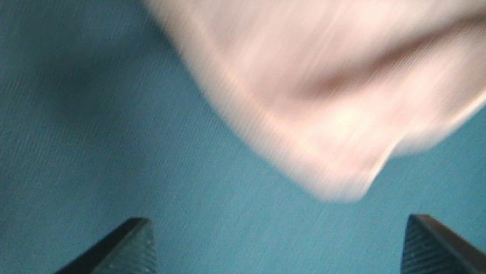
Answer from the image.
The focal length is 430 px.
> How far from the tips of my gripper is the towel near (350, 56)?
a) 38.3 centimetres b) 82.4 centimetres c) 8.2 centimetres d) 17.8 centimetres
d) 17.8 centimetres
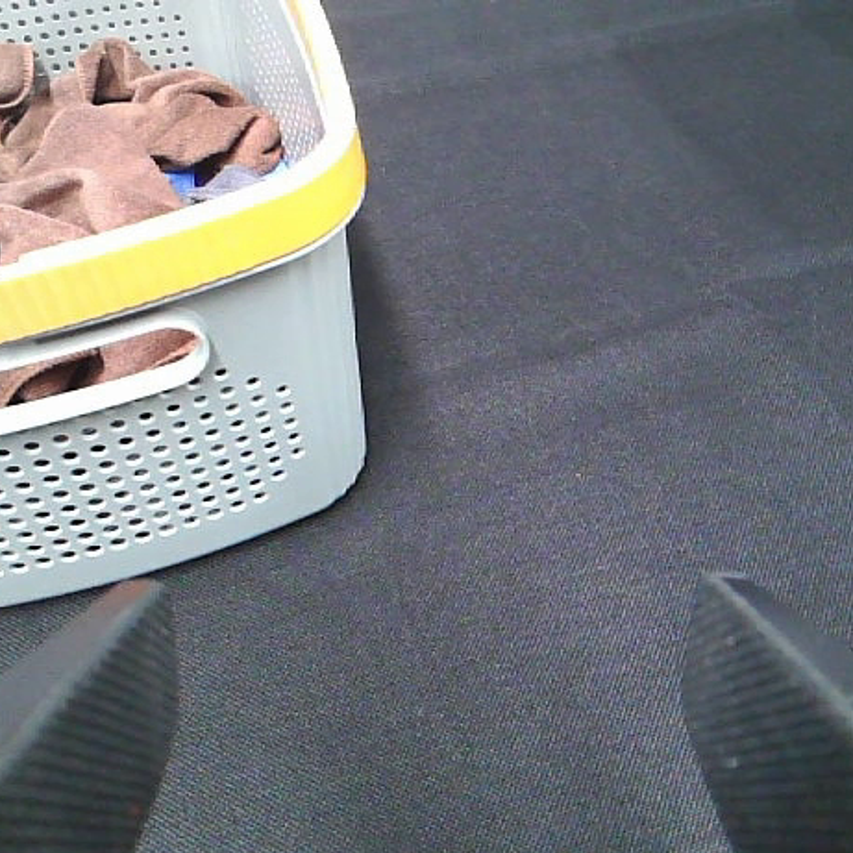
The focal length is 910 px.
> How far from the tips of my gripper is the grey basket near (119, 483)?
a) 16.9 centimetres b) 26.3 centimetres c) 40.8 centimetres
b) 26.3 centimetres
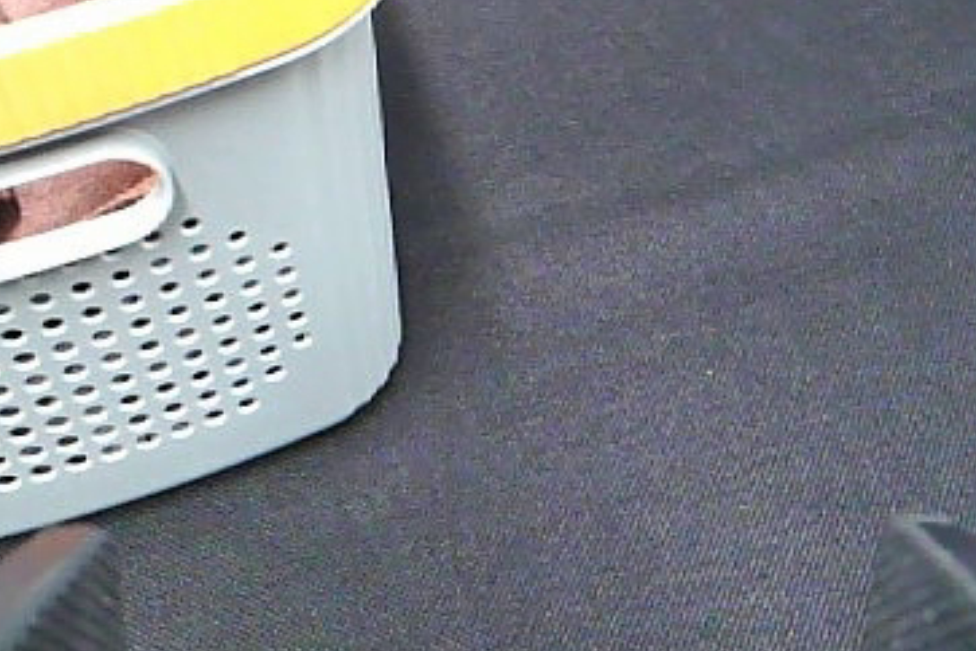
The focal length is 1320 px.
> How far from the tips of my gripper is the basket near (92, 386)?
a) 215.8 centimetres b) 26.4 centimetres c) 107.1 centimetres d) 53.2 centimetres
b) 26.4 centimetres
